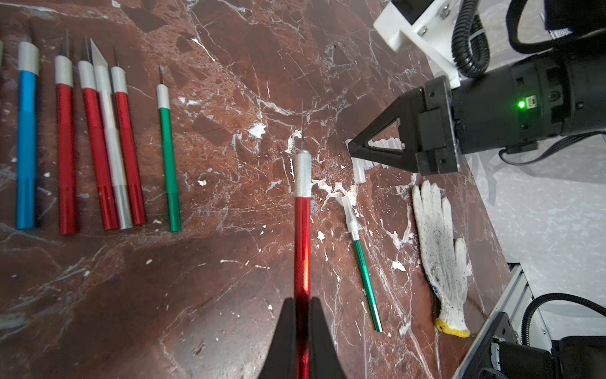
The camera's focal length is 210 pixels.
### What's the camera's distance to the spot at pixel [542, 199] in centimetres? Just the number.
49.4

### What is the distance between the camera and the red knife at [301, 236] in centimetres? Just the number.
9.7

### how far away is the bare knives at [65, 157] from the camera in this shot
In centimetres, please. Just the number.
13.2

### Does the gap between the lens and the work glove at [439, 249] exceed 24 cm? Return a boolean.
true

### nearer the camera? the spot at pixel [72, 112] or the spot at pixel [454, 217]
spot at pixel [72, 112]

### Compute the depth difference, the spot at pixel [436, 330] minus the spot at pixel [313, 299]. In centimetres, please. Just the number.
20.0

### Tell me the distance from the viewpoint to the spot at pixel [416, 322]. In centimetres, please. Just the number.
27.3

